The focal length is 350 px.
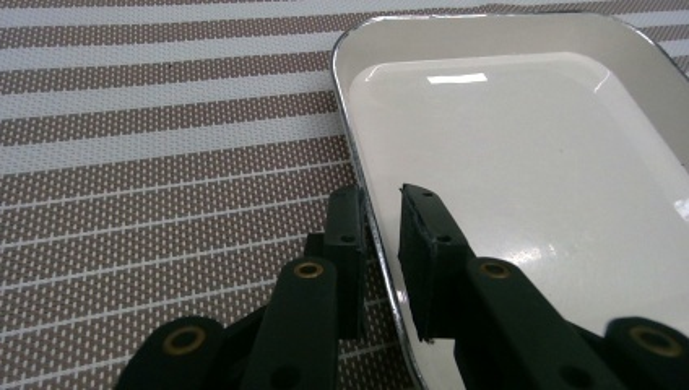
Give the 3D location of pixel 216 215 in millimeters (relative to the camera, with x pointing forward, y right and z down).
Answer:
(161, -59, 9)

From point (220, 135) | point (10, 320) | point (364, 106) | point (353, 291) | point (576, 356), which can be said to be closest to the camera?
point (576, 356)

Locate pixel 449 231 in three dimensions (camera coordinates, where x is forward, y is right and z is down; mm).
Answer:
(79, 23, 8)

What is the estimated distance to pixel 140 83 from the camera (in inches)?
7.56

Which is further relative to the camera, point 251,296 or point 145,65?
point 145,65

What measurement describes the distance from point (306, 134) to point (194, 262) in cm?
8.3

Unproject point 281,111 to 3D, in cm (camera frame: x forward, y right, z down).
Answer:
(19.1, -3.4, -4.5)

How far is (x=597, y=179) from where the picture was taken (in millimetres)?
198

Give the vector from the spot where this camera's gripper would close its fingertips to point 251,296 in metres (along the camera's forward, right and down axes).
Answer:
(0.033, -0.049, 0.035)

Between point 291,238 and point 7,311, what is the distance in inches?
4.42

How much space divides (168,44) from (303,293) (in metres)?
0.20

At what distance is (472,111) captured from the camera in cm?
21.0

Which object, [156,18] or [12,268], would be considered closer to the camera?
[12,268]

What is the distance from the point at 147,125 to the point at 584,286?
232mm

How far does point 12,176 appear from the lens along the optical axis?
0.530 feet

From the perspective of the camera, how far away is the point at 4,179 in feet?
0.53

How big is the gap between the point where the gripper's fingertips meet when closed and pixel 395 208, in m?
0.07

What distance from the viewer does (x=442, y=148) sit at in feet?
0.65

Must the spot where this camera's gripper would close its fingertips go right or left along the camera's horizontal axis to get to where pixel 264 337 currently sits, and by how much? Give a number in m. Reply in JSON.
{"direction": "left", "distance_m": 0.022}

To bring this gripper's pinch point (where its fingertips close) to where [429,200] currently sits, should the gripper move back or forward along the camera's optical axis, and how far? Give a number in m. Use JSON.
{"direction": "back", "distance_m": 0.019}

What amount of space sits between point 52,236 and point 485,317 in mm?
175

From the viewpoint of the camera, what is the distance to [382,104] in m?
0.20

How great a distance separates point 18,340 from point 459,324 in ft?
0.53

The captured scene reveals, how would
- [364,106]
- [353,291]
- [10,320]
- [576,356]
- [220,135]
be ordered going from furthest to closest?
[364,106], [220,135], [10,320], [353,291], [576,356]

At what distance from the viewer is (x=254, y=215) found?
16.2cm

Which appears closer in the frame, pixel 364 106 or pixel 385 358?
pixel 385 358

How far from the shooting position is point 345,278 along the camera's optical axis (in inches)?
3.13
